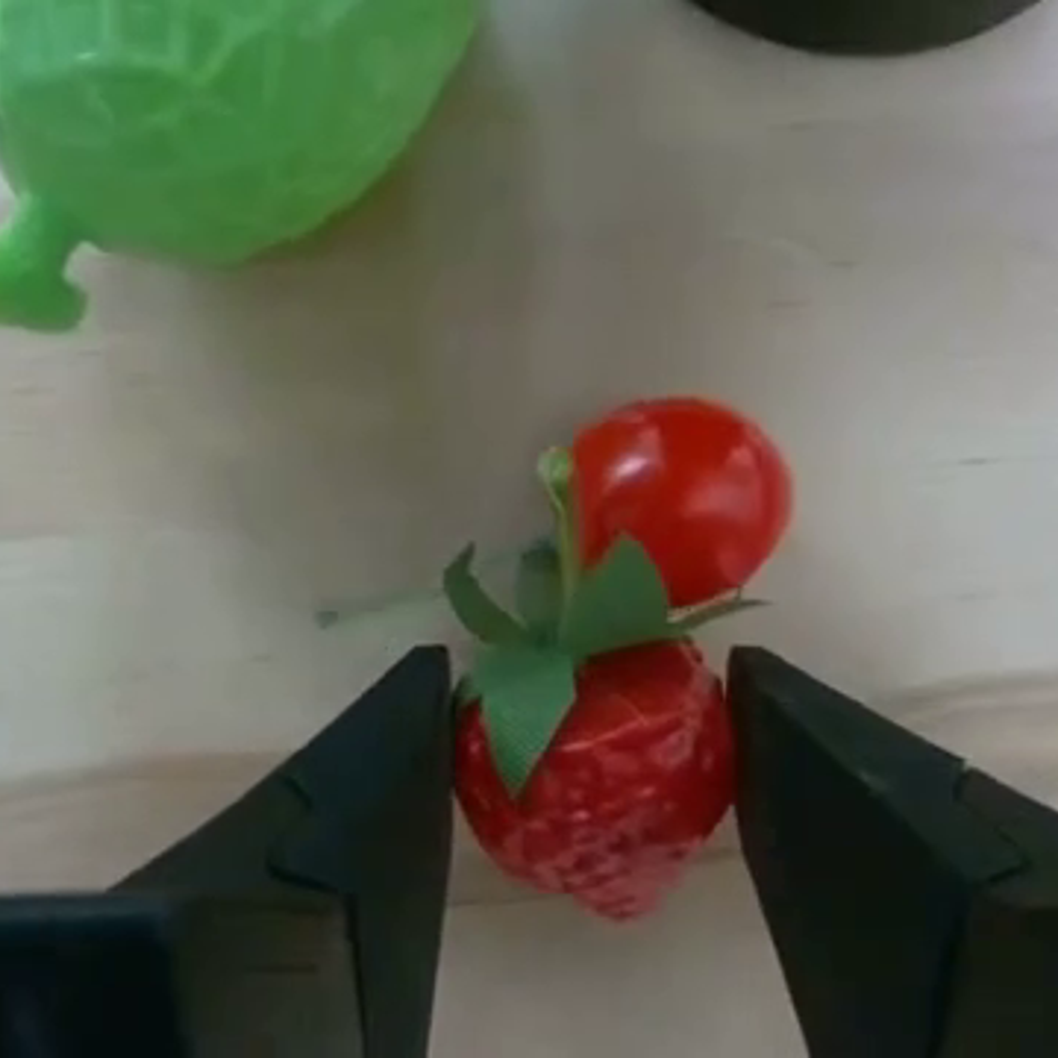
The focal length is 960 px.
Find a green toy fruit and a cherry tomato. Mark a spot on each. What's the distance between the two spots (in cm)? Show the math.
Green toy fruit: at (189, 107), depth ~ 8.6 cm
Cherry tomato: at (680, 492), depth ~ 10.2 cm
Offset in the image plane ~ 5.8 cm
Depth offset = 10.2 - 8.6 = 1.6 cm
Distance = sqrt(offset in the image plane**2 + depth offset**2) = sqrt(5.8**2 + 1.6**2) = 6.0 cm
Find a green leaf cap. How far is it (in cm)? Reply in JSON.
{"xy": [571, 612], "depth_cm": 9.8}
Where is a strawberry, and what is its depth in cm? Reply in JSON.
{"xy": [595, 771], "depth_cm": 9.3}
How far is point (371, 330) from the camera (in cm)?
12.3
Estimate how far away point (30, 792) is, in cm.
11.8
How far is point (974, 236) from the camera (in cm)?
12.6
